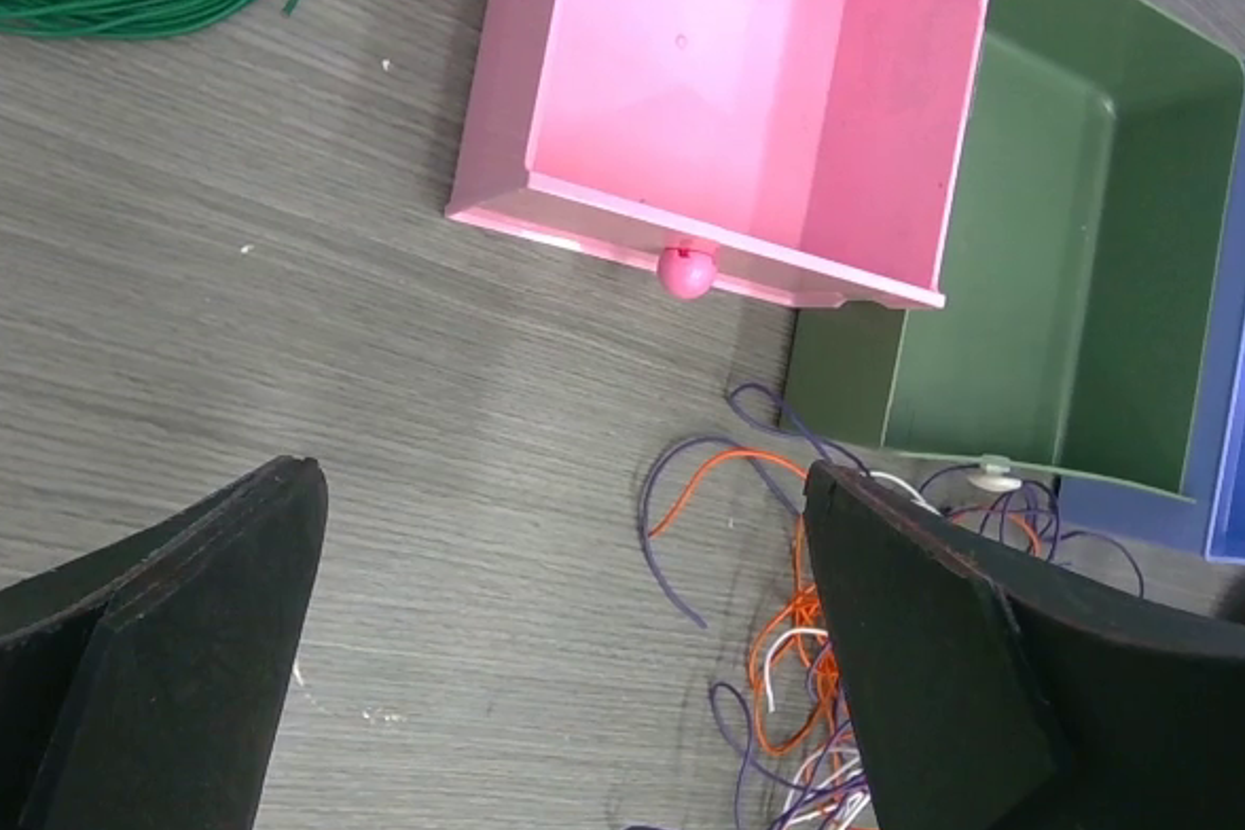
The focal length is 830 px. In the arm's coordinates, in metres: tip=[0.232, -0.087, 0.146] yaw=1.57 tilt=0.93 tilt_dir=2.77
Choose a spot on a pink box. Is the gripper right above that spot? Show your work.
Pink box: pixel (723, 81)
Spot straight below the gripper: (386, 429)
Offset right in the picture ≈ 0.127 m
Offset up in the picture ≈ 0.128 m
Picture right, in the arm's axes = (cos(yaw), sin(yaw)) = (cos(1.57), sin(1.57)) = (0.001, 1.000)
Picture up, in the arm's axes = (-sin(yaw), cos(yaw)) = (-1.000, 0.001)
Move = offset right × picture right + offset up × picture up = 0.127 × (0.001, 1.000) + 0.128 × (-1.000, 0.001) = (-0.128, 0.127) m
Target = tip + move = (0.232, -0.087) + (-0.128, 0.127) = (0.104, 0.040) m
Length of the move = √((-0.128)² + 0.127²) = 0.180 m
Lined up (within 0.02 m)? 0.180 ≥ 0.02, so no
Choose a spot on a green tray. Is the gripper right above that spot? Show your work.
Green tray: pixel (1057, 363)
Spot straight below the gripper: (386, 429)
Offset right in the picture ≈ 0.333 m
Offset up in the picture ≈ 0.021 m
Picture right, in the arm's axes = (cos(yaw), sin(yaw)) = (cos(1.57), sin(1.57)) = (0.001, 1.000)
Picture up, in the arm's axes = (-sin(yaw), cos(yaw)) = (-1.000, 0.001)
Move = offset right × picture right + offset up × picture up = 0.333 × (0.001, 1.000) + 0.021 × (-1.000, 0.001) = (-0.021, 0.333) m
Target = tip + move = (0.232, -0.087) + (-0.021, 0.333) = (0.211, 0.246) m
Length of the move = √((-0.021)² + 0.333²) = 0.334 m
Lined up (within 0.02 m)? 0.334 ≥ 0.02, so no
